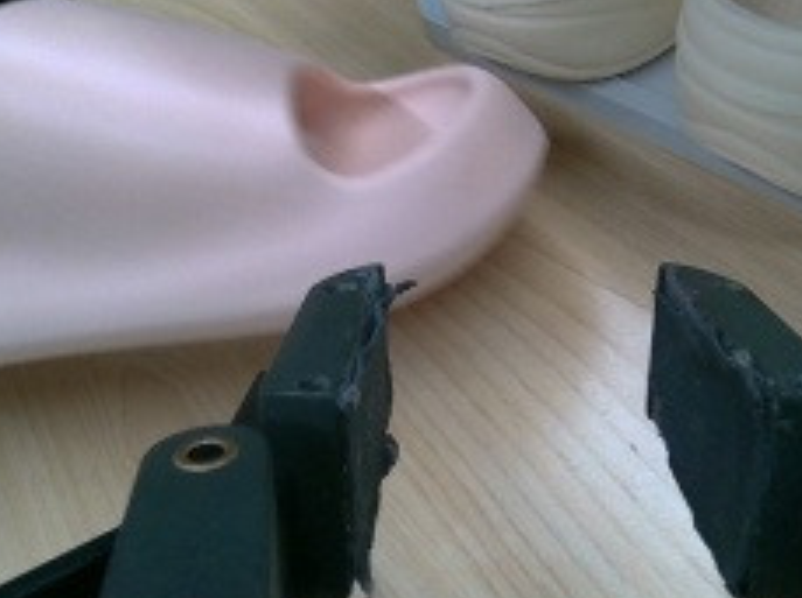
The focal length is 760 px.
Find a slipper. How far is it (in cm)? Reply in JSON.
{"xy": [176, 173], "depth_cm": 17.9}
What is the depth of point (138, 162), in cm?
17.7
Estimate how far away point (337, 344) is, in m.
0.083
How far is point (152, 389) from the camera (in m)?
0.246
